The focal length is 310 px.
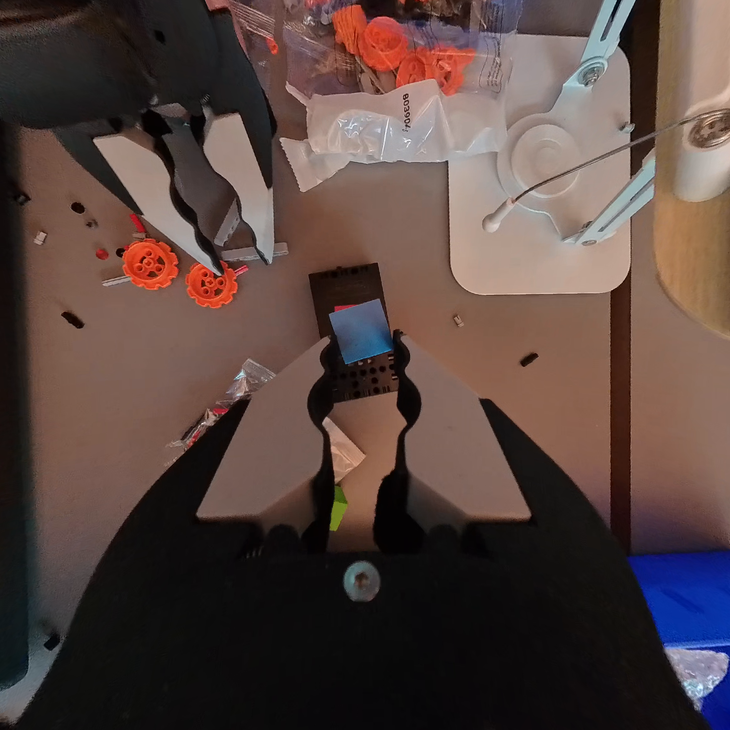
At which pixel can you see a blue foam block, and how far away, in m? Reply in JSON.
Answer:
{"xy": [362, 331], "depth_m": 0.145}

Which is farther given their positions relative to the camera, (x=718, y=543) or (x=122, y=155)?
(x=718, y=543)

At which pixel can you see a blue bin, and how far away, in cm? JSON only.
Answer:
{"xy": [691, 596], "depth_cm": 23.1}

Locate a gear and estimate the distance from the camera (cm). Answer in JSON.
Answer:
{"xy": [210, 283], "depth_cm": 25.8}

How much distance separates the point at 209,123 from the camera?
159mm

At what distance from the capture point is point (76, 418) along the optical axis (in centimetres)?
25.6

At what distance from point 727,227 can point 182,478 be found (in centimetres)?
19.6

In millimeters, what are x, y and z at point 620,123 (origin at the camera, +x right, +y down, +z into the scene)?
(230, -217, 280)

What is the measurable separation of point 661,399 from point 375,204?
32.3 cm

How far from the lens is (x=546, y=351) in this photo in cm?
28.5

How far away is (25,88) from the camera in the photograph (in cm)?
7.2

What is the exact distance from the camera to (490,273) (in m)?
0.28

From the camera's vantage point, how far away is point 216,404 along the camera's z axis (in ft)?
0.87

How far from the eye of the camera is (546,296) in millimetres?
284

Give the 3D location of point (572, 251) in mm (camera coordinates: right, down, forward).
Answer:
(188, -102, 281)

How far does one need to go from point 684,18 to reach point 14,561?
48.9 centimetres

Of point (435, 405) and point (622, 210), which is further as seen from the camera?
point (622, 210)

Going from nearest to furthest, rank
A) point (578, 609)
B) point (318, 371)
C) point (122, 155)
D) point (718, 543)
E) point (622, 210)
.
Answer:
1. point (578, 609)
2. point (318, 371)
3. point (122, 155)
4. point (622, 210)
5. point (718, 543)

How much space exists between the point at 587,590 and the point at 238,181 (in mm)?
224

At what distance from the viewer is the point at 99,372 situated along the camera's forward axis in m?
0.26

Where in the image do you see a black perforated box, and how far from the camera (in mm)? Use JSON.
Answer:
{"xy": [366, 381], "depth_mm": 250}
